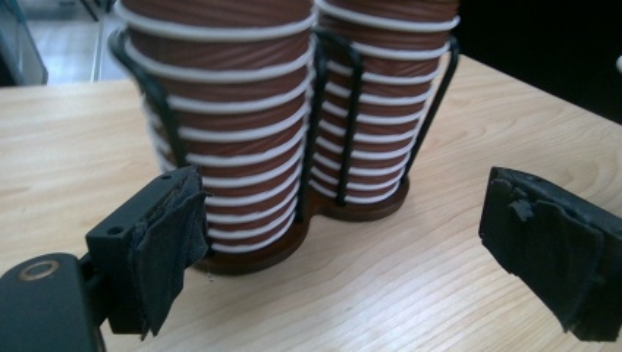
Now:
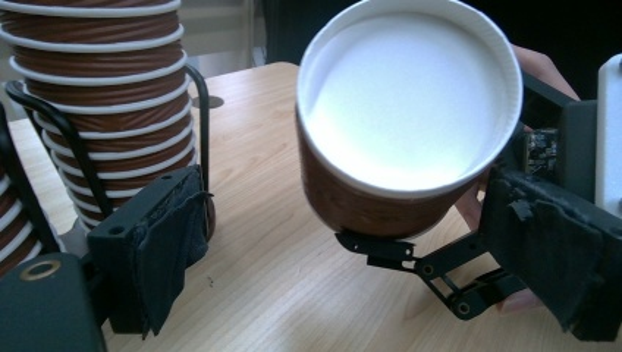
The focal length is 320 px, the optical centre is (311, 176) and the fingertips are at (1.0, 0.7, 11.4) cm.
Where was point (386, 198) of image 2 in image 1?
out of view
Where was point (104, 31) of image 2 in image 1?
out of view
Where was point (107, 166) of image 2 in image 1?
[369, 109]
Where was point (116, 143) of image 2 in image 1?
[385, 88]
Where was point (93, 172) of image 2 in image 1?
[356, 113]
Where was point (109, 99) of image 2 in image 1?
[398, 43]
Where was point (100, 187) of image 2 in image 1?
[354, 129]
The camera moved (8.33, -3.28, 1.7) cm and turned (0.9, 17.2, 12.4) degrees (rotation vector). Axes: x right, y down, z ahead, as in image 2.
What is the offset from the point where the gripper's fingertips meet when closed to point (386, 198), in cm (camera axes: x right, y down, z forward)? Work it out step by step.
Same point in image 1: out of view, so can't triangulate
Depth by eye ~ 10.2 cm
Right of the camera = (x - centre x) * depth / focal length = (386 - 311) * 10.2 / 320 = 2.4 cm
Down from the camera = (y - centre y) * depth / focal length = (198 - 176) * 10.2 / 320 = 0.7 cm
Offset = (right, down, depth) - fingertips = (2.4, 0.7, 10.2) - (1.0, 0.7, 11.4) = (1.4, 0.0, -1.2) cm
If I closed now, would that point be between the fingertips? yes
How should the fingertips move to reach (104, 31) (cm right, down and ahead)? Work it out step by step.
Same point in image 1: out of view, so can't triangulate
Depth by eye ~ 14.8 cm
Right of the camera ~ -9.7 cm
Down from the camera ~ -6.8 cm
Offset = (right, down, depth) - fingertips = (-9.7, -6.8, 14.8) - (1.0, 0.7, 11.4) = (-10.7, -7.5, 3.4) cm
If I closed now, would that point be between the fingertips? no
